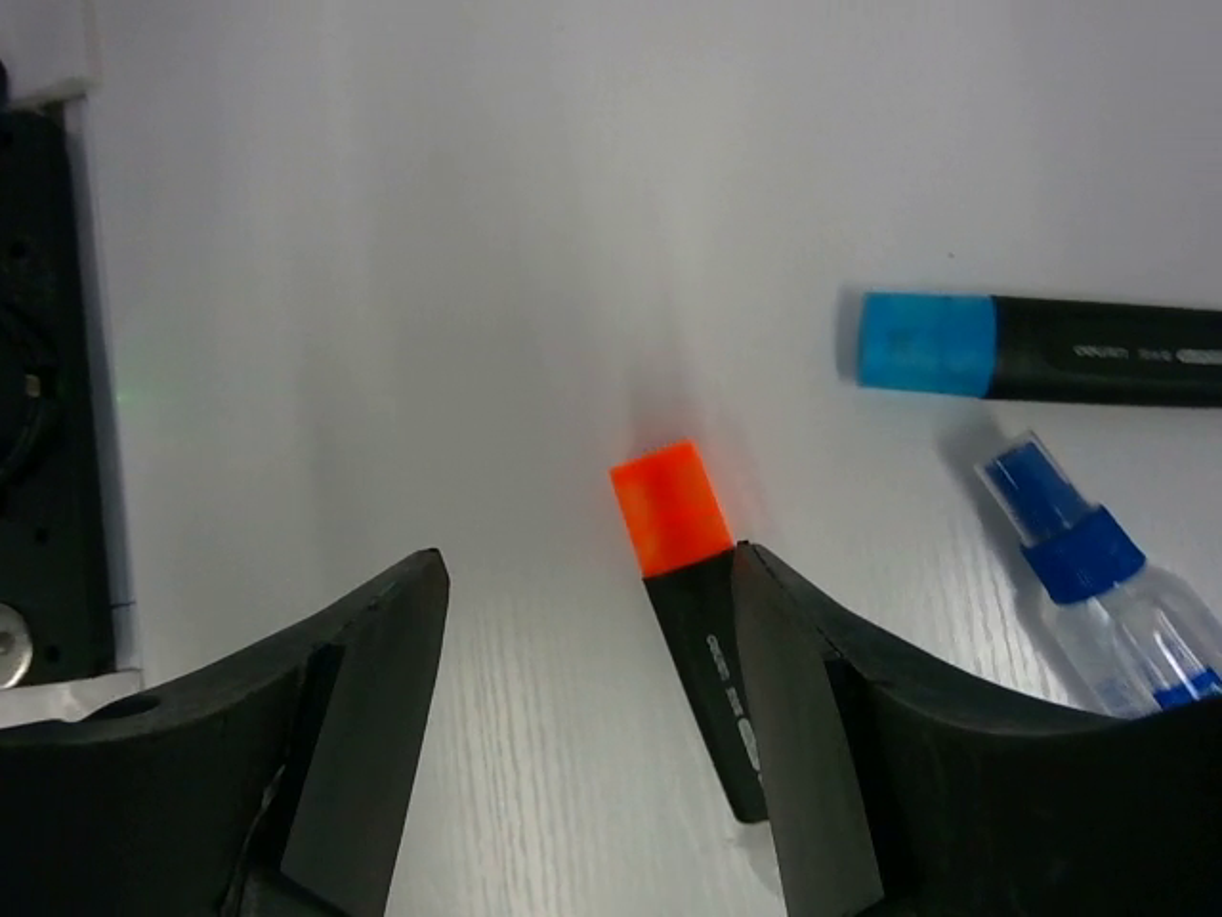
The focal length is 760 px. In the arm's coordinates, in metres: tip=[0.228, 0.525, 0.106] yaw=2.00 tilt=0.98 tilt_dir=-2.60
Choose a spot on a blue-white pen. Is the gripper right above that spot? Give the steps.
Blue-white pen: at (1104, 583)
Going straight down, the gripper lands at: (634, 553)
Offset right in the picture ~ 0.113 m
Offset up in the picture ~ -0.008 m
Picture right, in the arm's axes = (cos(yaw), sin(yaw)) = (cos(2.00), sin(2.00)) = (-0.416, 0.909)
Picture up, in the arm's axes = (-sin(yaw), cos(yaw)) = (-0.909, -0.416)
Move = offset right * picture right + offset up * picture up = 0.113 * (-0.416, 0.909) + (-0.008) * (-0.909, -0.416) = (-0.040, 0.106) m
Target = tip + move = (0.228, 0.525) + (-0.040, 0.106) = (0.188, 0.631) m
Distance to move = sqrt((-0.040)**2 + 0.106**2) = 0.113 m
Lined up (within 0.02 m)? 0.113 >= 0.02, so no
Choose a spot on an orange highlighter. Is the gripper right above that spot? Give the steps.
Orange highlighter: at (692, 612)
Going straight down, the gripper lands at: (634, 553)
Offset right in the picture ~ 0.015 m
Offset up in the picture ~ -0.016 m
Picture right, in the arm's axes = (cos(yaw), sin(yaw)) = (cos(2.00), sin(2.00)) = (-0.416, 0.909)
Picture up, in the arm's axes = (-sin(yaw), cos(yaw)) = (-0.909, -0.416)
Move = offset right * picture right + offset up * picture up = 0.015 * (-0.416, 0.909) + (-0.016) * (-0.909, -0.416) = (0.008, 0.020) m
Target = tip + move = (0.228, 0.525) + (0.008, 0.020) = (0.236, 0.545) m
Distance to move = sqrt(0.008**2 + 0.020**2) = 0.022 m
Lined up (within 0.02 m)? 0.022 >= 0.02, so no
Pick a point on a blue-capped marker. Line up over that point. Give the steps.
Blue-capped marker: at (1041, 350)
Going straight down, the gripper lands at: (634, 553)
Offset right in the picture ~ 0.104 m
Offset up in the picture ~ 0.050 m
Picture right, in the arm's axes = (cos(yaw), sin(yaw)) = (cos(2.00), sin(2.00)) = (-0.416, 0.909)
Picture up, in the arm's axes = (-sin(yaw), cos(yaw)) = (-0.909, -0.416)
Move = offset right * picture right + offset up * picture up = 0.104 * (-0.416, 0.909) + 0.050 * (-0.909, -0.416) = (-0.089, 0.074) m
Target = tip + move = (0.228, 0.525) + (-0.089, 0.074) = (0.139, 0.599) m
Distance to move = sqrt((-0.089)**2 + 0.074**2) = 0.116 m
Lined up to begin with (within 0.02 m)? 0.116 >= 0.02, so no
